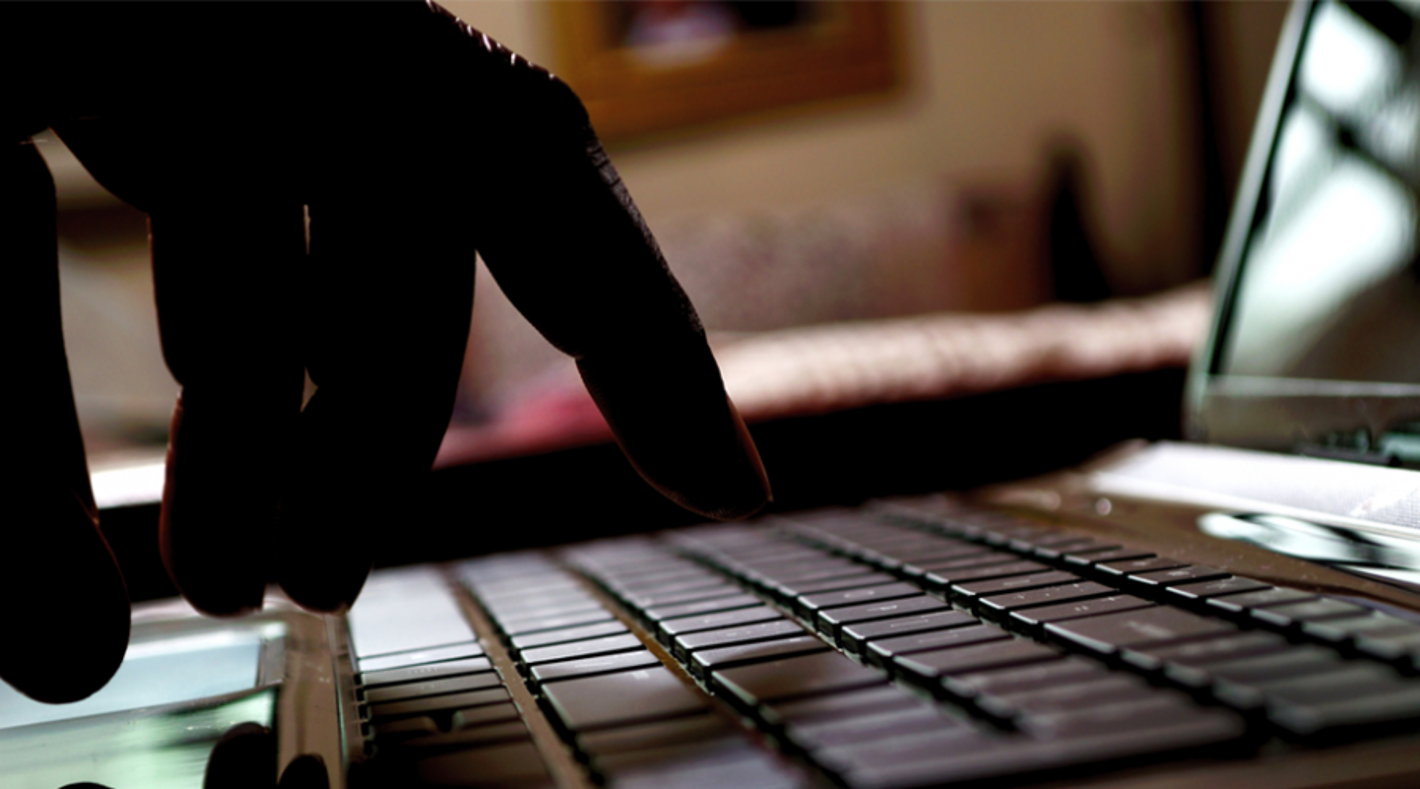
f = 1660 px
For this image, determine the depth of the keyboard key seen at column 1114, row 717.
12.1cm
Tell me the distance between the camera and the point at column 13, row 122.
17.7cm
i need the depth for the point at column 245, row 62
18.0cm
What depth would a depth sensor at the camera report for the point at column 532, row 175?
18.1cm
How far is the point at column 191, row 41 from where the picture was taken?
17.8cm
